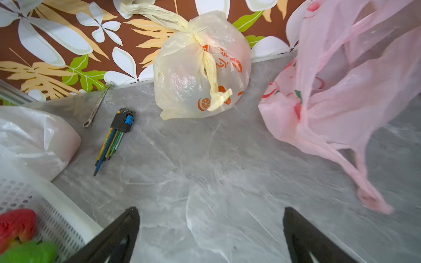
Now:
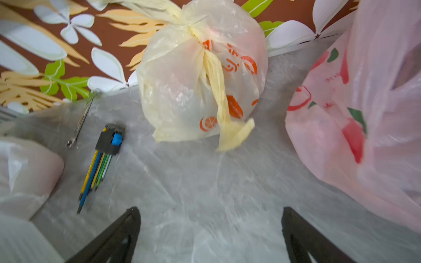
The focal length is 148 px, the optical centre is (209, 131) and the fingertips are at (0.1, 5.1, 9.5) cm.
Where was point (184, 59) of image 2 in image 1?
[189, 56]
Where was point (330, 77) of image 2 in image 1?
[292, 76]
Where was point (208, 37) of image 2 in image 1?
[207, 42]
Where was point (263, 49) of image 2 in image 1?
[247, 54]
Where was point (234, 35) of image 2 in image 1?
[225, 42]
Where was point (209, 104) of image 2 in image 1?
[205, 88]
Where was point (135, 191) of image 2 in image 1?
[143, 159]
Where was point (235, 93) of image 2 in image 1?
[225, 84]
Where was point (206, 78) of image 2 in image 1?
[204, 70]
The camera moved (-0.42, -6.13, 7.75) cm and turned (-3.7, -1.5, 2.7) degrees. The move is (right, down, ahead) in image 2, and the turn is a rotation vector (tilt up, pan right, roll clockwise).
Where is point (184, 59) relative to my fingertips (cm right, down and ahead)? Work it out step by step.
In image 1: (189, 56)
Lens distortion: small, but non-square pixels can throw off triangulation
Depth ≈ 19.8 cm
Right of the camera ≈ -3.4 cm
Down from the camera ≈ -8.9 cm
Offset = (right, down, depth) − fingertips = (-3.4, -8.9, 19.8) − (0.1, 5.1, 9.5) = (-3.5, -14.0, 10.3) cm
Between the fingers? no
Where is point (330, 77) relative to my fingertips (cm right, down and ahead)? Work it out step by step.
In image 1: (292, 76)
Lens distortion: small
Without the rotation = (292, 76) rotated by (3.7, 1.5, -2.7) degrees = (297, 60)
Parallax in x = 297 − 330 = -33 px
Pixels from centre = 297 − 209 = 88 px
Depth = (focal length × move right − pixels from centre × move ahead) / parallax = (148 × (-0.42) − 88 × 7.75) / (-33) = (-62.16 − 682) / (-33) = -744.16 / (-33) = 22.6 cm
Right of the camera ≈ 18.6 cm
Down from the camera ≈ -7.6 cm
Offset = (right, down, depth) − fingertips = (18.6, -7.6, 22.6) − (0.1, 5.1, 9.5) = (18.5, -12.7, 13.1) cm
Between the fingers? no
